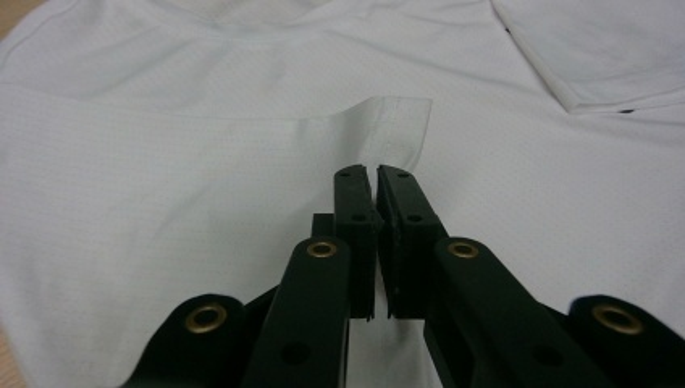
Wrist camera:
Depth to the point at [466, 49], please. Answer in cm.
Approx. 19.1 cm
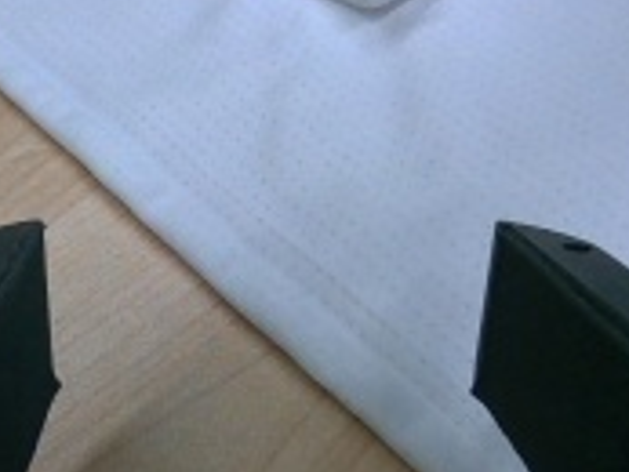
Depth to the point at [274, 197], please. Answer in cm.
Approx. 14.0 cm
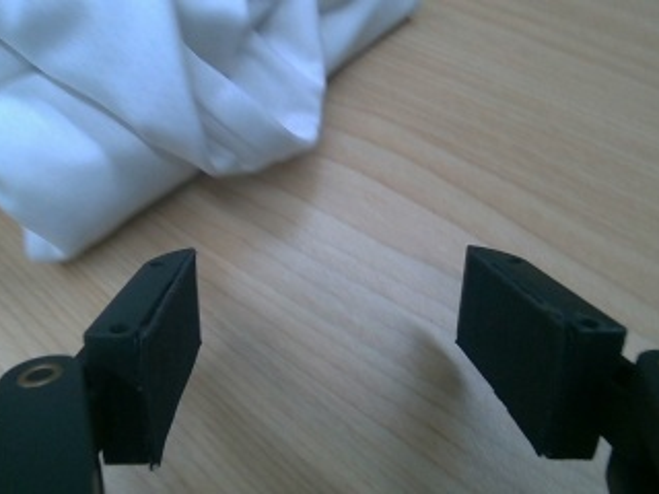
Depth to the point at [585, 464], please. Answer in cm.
Approx. 8.8 cm
